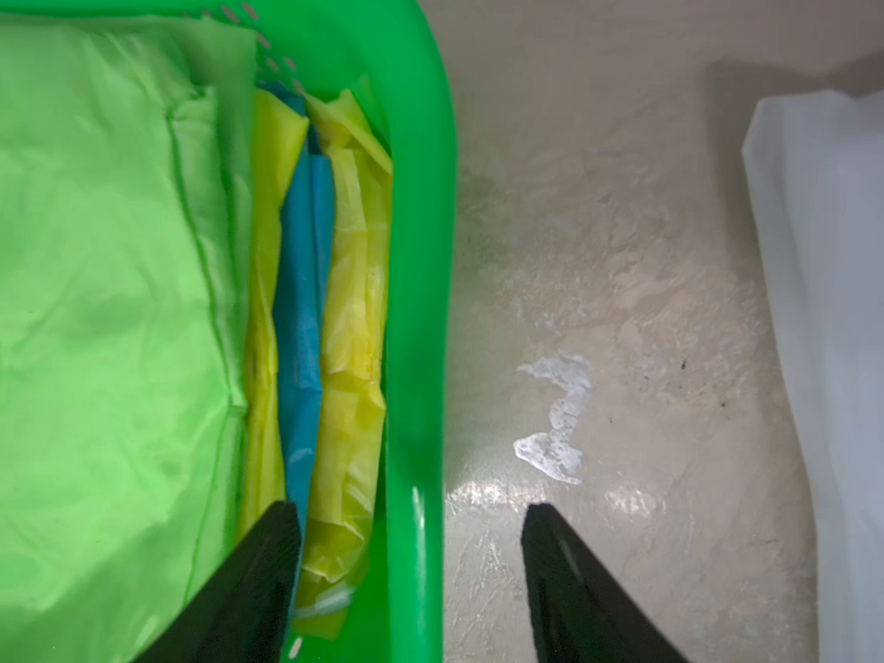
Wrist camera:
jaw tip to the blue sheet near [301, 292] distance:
105 mm.
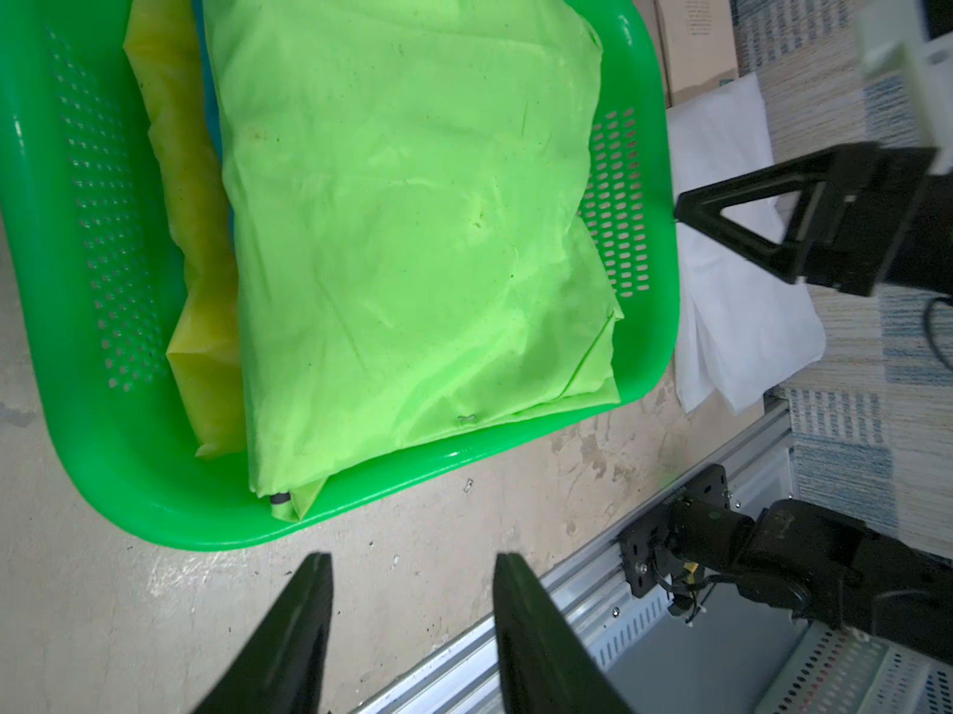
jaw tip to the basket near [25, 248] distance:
153 mm.
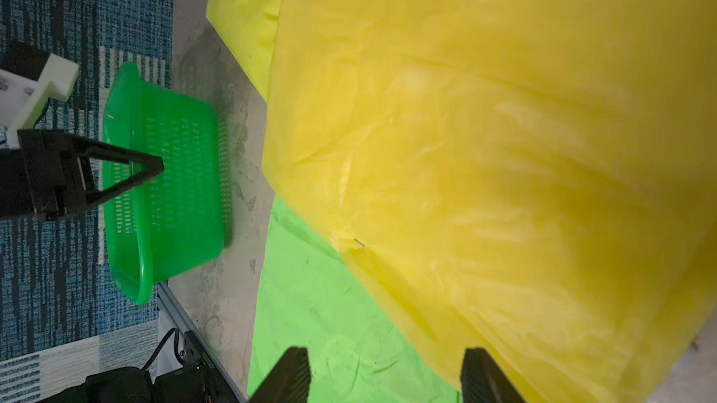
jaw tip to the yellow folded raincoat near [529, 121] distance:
97 mm.
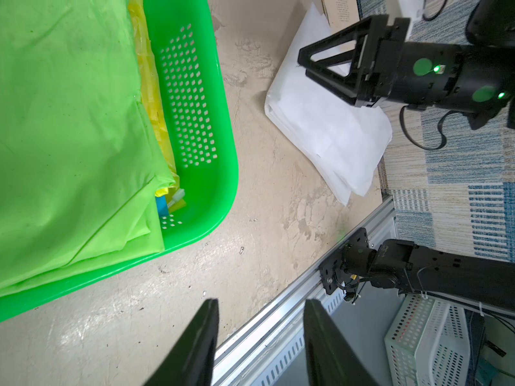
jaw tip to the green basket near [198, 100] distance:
213 mm.
